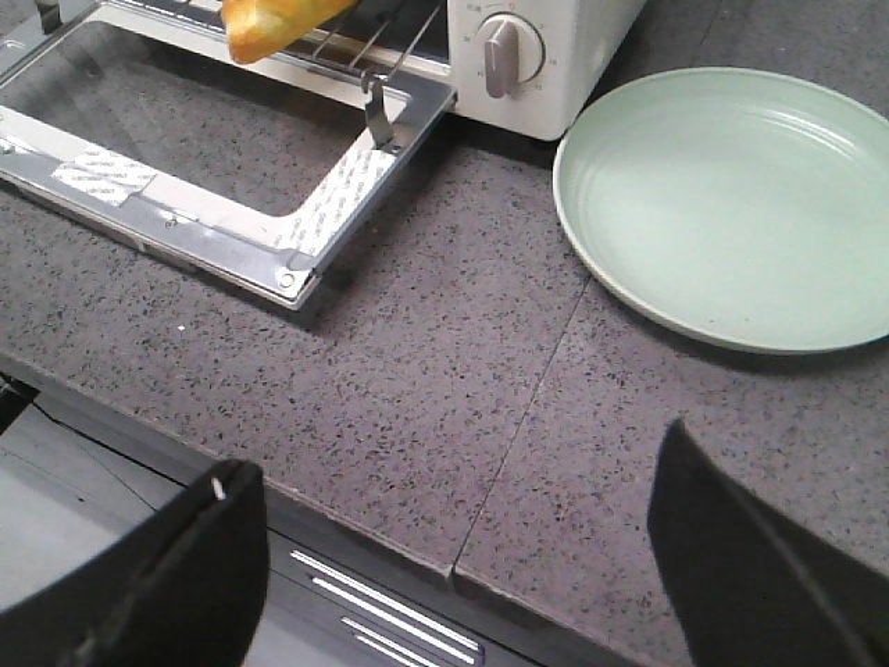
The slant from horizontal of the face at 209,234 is 1°.
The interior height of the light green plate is 2 cm.
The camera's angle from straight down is 34°.
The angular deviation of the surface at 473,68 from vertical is 2°.
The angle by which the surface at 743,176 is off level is 3°.
